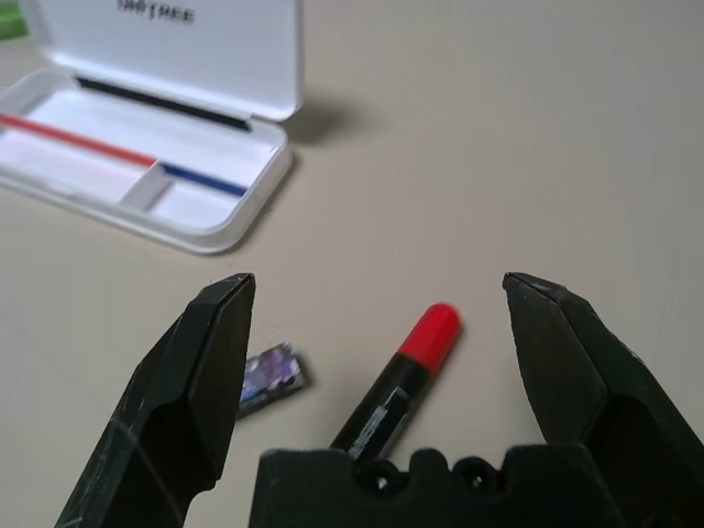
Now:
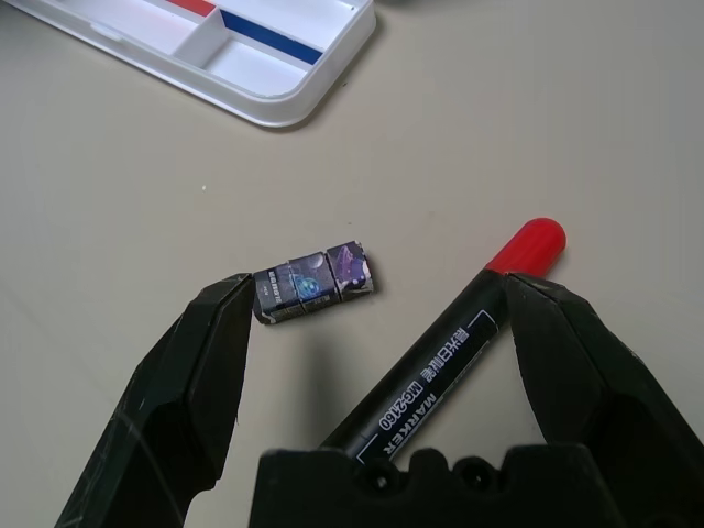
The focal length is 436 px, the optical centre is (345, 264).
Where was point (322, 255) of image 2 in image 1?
[257, 359]
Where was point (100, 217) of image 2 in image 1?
[54, 349]
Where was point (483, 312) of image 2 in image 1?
[397, 390]
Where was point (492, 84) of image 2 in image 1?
[389, 198]
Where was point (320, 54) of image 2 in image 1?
[246, 189]
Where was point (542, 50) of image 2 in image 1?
[426, 168]
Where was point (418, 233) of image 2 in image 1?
[340, 329]
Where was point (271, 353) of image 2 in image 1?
hidden
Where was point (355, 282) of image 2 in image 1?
[286, 379]
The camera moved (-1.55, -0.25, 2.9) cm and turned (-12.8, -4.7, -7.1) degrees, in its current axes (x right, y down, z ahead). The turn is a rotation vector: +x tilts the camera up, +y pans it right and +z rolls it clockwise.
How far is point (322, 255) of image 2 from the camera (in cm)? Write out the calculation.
In image 1: (257, 359)
Lens distortion: small
Corrected for the turn = (257, 359) rotated by (12.8, 4.7, 7.1) degrees = (290, 251)
Parallax in x = 290 - 322 = -32 px
Pixels from centre = 290 - 345 = -55 px
Depth = (focal length * move right - pixels from centre * move ahead) / parallax = (436 * (-1.55) - (-55) * 2.9) / (-32) = (-675.8 - (-159.5)) / (-32) = -516.3 / (-32) = 16.1 cm
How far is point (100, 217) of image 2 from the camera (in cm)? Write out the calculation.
In image 1: (54, 349)
Lens distortion: small
Corrected for the turn = (54, 349) rotated by (12.8, 4.7, 7.1) degrees = (104, 217)
Parallax in x = 104 - 100 = 4 px, too small to triangulate
Estimated depth ~ 17.8 cm
